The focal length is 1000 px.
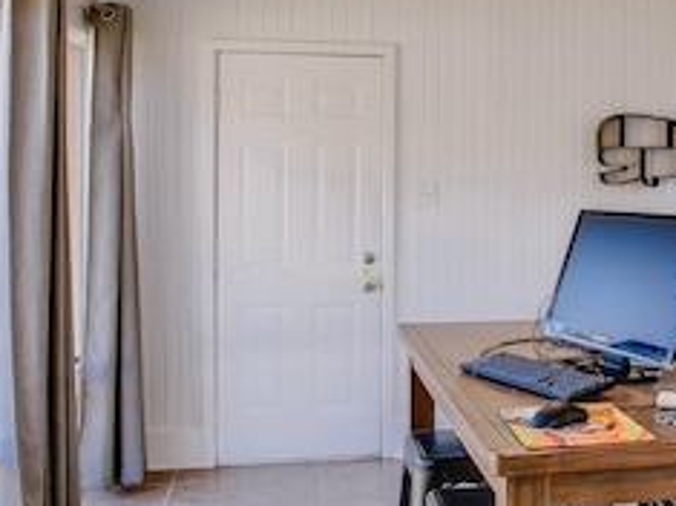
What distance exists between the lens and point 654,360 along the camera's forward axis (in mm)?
2176

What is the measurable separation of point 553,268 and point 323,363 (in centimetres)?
123

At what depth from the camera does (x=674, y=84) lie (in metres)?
4.97

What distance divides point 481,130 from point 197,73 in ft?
4.52

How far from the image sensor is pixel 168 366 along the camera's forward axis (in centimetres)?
505

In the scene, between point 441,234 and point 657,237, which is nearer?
point 657,237

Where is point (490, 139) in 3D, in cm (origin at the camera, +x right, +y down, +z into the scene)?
(77, -57, 496)

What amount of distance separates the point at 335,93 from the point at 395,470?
6.03 feet

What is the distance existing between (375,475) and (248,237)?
1.29 meters

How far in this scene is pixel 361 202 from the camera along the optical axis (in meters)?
4.98

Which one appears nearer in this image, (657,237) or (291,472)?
(657,237)

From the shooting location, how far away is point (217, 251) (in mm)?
5003

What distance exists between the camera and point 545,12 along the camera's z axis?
4.92 metres

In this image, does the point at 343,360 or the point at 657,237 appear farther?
the point at 343,360

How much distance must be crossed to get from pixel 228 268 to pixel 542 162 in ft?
5.30

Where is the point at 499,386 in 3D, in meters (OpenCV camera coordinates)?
(0.38, 0.31, 2.32)

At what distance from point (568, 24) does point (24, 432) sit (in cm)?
312

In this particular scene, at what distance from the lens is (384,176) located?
16.2 ft

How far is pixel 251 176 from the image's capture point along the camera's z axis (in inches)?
197

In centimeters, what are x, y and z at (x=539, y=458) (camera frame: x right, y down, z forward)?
(36, 37, 178)

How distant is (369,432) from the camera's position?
5.06m
